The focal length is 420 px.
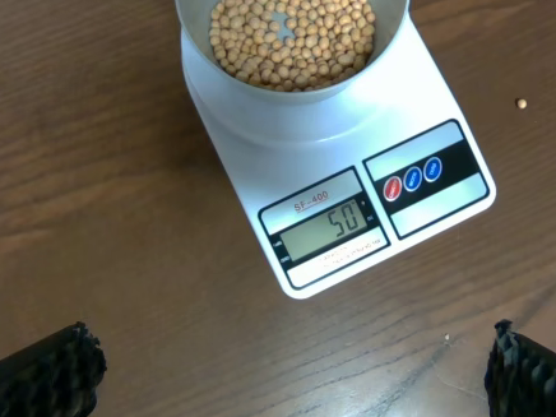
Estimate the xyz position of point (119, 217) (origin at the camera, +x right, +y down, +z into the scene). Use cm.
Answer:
(-10.6, 0.6, 28.2)

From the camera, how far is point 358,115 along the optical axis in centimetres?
25.3

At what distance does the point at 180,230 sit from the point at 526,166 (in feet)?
0.78

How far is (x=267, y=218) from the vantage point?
0.841ft

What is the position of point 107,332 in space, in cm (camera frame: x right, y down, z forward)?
(-11.0, 8.0, 27.3)

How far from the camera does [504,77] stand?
0.28m

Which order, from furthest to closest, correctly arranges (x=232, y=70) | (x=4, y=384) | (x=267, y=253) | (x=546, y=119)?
1. (x=546, y=119)
2. (x=267, y=253)
3. (x=232, y=70)
4. (x=4, y=384)

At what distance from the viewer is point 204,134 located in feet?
0.94

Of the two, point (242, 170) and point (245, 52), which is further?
point (242, 170)

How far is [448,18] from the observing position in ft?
0.95

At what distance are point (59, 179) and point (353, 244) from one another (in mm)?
203

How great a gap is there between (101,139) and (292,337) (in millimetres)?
186

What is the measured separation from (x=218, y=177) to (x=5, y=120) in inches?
6.10

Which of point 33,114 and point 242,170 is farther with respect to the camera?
point 33,114

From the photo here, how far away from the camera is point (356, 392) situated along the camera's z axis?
0.854 ft

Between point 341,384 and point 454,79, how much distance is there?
0.725 ft

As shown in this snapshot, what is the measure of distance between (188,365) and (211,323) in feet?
0.10

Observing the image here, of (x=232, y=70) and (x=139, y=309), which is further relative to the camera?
(x=139, y=309)

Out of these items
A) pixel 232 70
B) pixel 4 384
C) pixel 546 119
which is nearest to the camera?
pixel 4 384

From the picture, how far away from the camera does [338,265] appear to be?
0.26 m

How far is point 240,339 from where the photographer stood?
0.880 feet

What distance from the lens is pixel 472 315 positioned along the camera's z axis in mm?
263

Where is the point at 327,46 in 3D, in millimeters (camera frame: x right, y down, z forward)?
(29, -93, 238)
